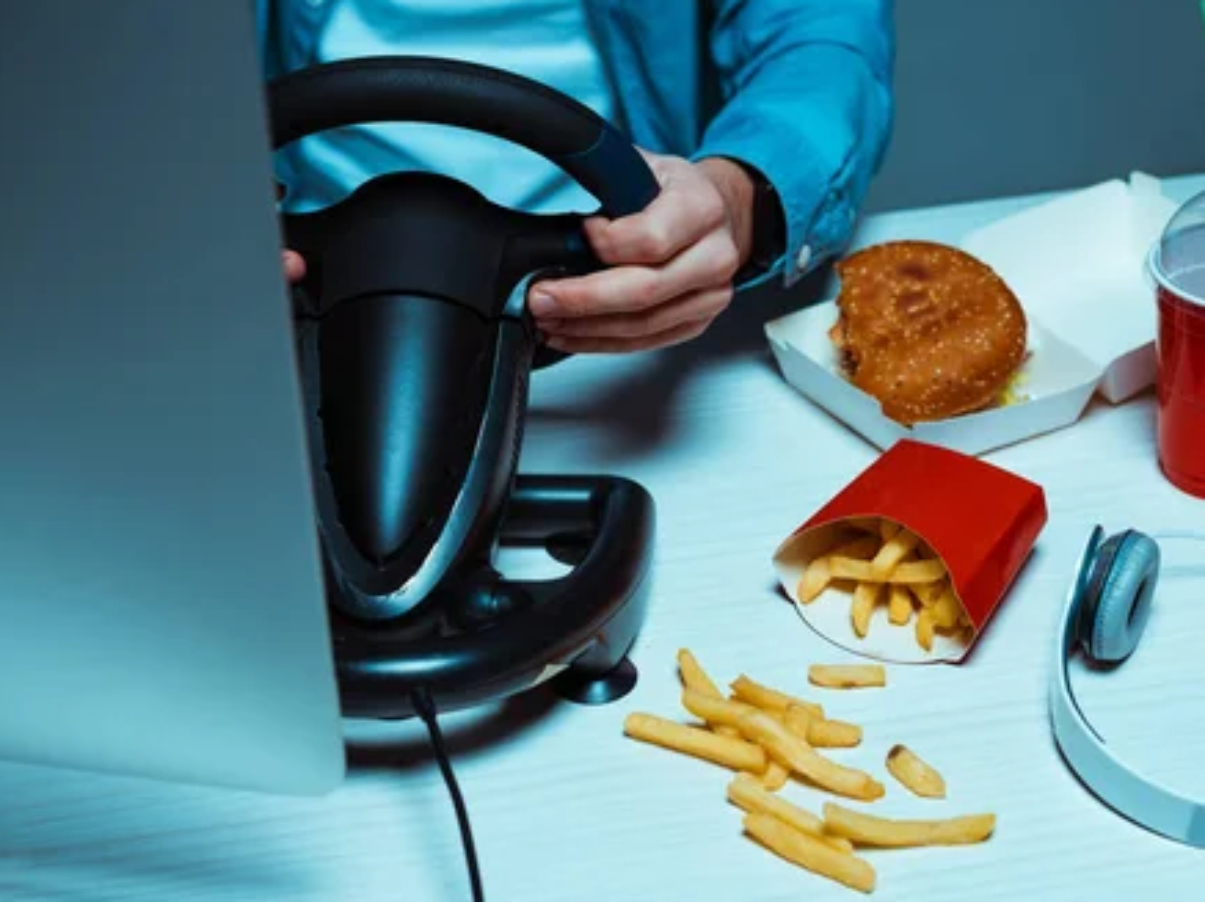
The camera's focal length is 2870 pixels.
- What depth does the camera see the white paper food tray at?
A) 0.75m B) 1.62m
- B) 1.62m
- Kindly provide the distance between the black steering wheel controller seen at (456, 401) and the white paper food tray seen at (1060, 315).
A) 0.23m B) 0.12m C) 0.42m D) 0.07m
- C) 0.42m
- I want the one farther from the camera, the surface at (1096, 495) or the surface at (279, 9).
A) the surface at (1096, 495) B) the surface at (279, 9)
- B) the surface at (279, 9)
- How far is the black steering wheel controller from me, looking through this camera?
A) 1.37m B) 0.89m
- A) 1.37m
